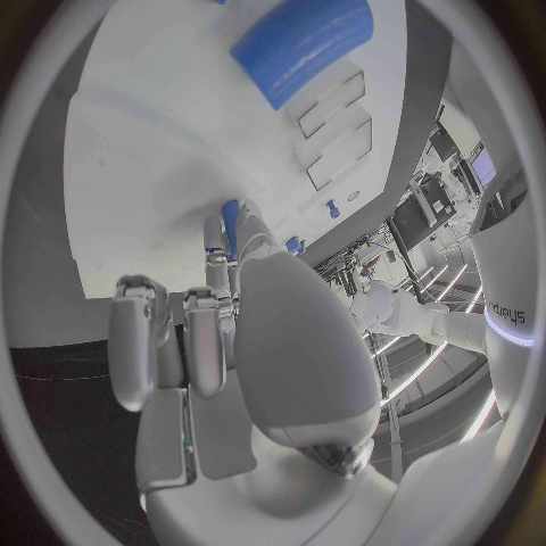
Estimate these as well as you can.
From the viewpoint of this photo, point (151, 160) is 69 millimeters away.
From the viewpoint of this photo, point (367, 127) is 90 millimeters away.
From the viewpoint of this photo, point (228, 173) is 106 millimeters away.
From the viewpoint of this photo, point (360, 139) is 100 millimeters away.
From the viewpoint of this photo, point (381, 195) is 286 millimeters away.
